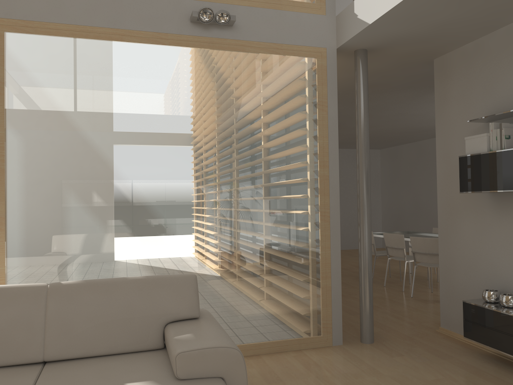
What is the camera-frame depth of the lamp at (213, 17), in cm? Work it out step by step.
Edges: (191, 14), (235, 20)
Physical size across the line of sight ≈ 37.0 cm
Size in the image = √((235 - 191)² + (20 - 14)²) = 44 px
Focal length ≈ 440 px
Distance = focal length · physical size / size in the image = 440 · 37.0 / 44 = 370.0 cm
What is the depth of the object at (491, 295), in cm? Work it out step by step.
Edges: (482, 295), (500, 295)
Physical size across the line of sight ≈ 14.5 cm
Size in the image = 500 - 482 = 18 px
Distance = focal length · physical size / size in the image = 440 · 14.5 / 18 = 354.4 cm
